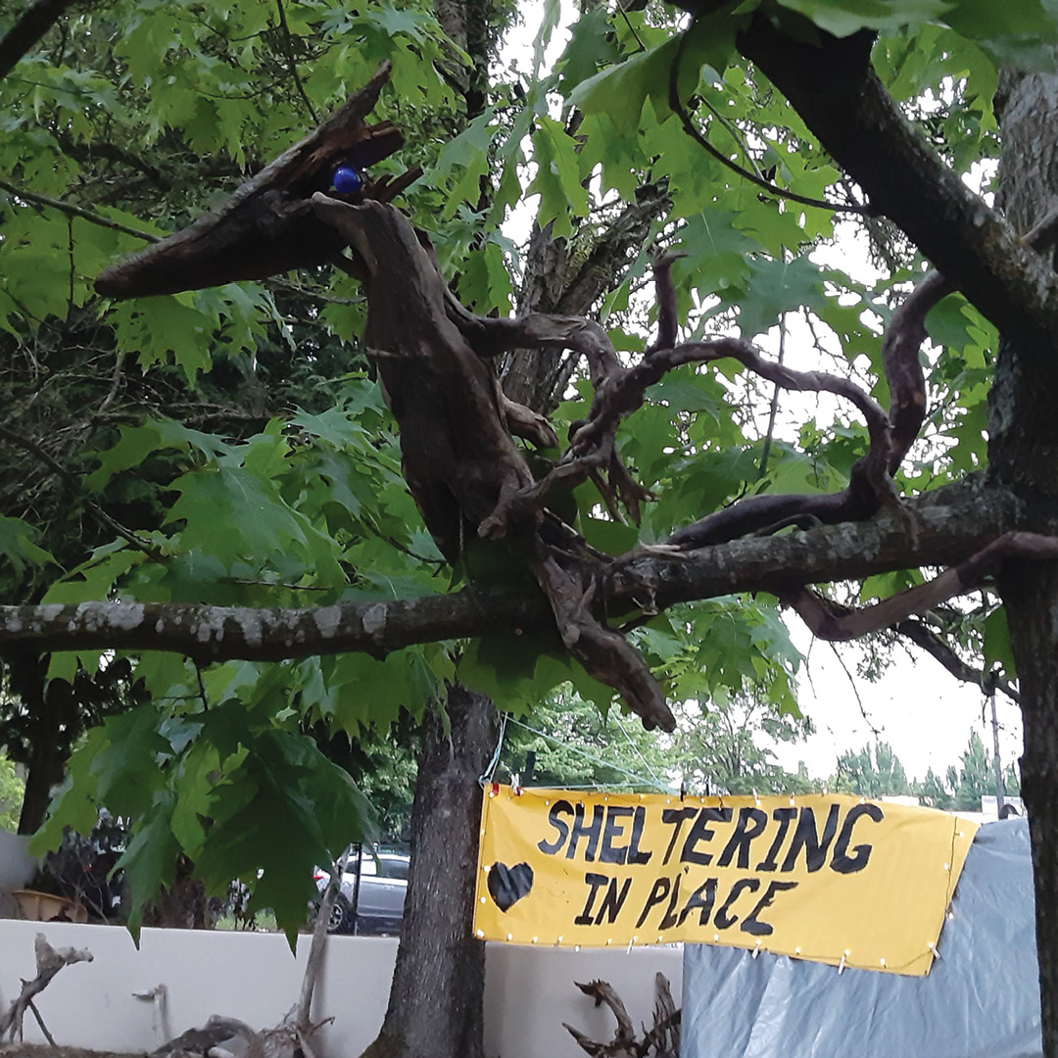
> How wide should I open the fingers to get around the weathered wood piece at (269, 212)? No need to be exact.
14 centimeters
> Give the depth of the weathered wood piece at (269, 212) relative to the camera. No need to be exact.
Roughly 198 centimeters from the viewpoint.
